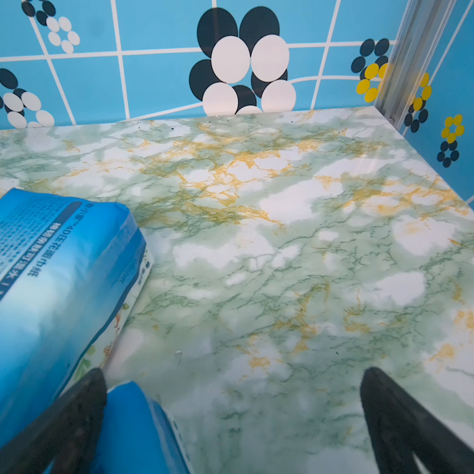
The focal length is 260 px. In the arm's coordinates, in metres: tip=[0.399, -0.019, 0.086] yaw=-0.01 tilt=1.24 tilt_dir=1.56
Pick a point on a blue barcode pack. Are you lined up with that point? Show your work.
Blue barcode pack: at (0, 323)
Where the gripper would land if it went straight down: (229, 429)
Error right in the image ≈ -0.099 m
Error up in the image ≈ 0.023 m
Image right, in the arm's axes = (cos(yaw), sin(yaw)) = (cos(-0.01), sin(-0.01)) = (1.000, -0.010)
Image up, in the arm's axes = (-sin(yaw), cos(yaw)) = (0.010, 1.000)
Move = error right · image right + error up · image up = -0.099 · (1.000, -0.010) + 0.023 · (0.010, 1.000) = (-0.099, 0.024) m
Target = tip + move = (0.399, -0.019) + (-0.099, 0.024) = (0.300, 0.005) m
Length of the move = √((-0.099)² + 0.024²) = 0.102 m
Lined up (within 0.02 m)? 0.102 ≥ 0.02, so no
